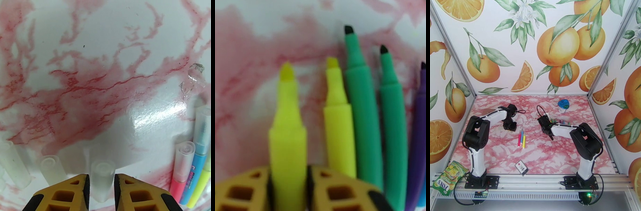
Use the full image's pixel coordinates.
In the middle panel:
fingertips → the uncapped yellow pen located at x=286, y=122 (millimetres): 36
